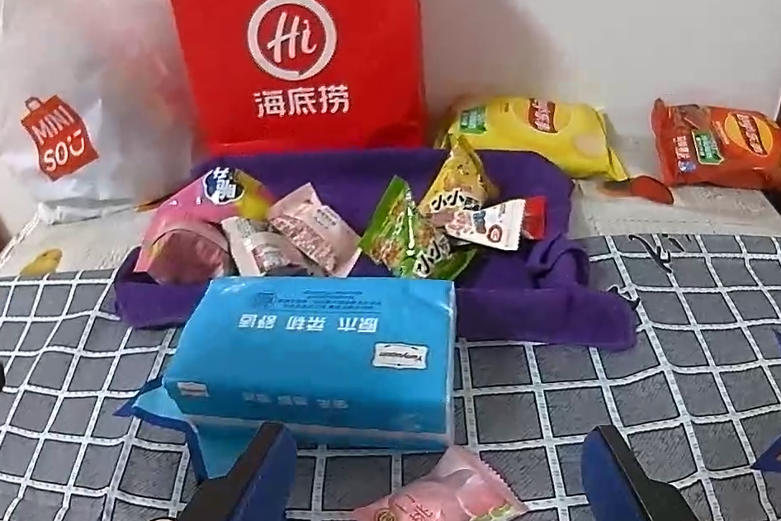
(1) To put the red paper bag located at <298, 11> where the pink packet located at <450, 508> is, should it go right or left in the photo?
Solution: right
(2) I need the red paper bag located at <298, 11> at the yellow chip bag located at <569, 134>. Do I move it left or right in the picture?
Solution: right
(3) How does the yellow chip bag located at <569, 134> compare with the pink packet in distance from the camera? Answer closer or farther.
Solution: farther
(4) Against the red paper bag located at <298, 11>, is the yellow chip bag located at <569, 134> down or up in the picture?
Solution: down
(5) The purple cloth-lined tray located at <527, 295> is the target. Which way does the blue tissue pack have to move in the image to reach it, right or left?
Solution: right
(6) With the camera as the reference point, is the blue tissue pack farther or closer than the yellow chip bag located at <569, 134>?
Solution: closer
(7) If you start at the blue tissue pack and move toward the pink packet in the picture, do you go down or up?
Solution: down
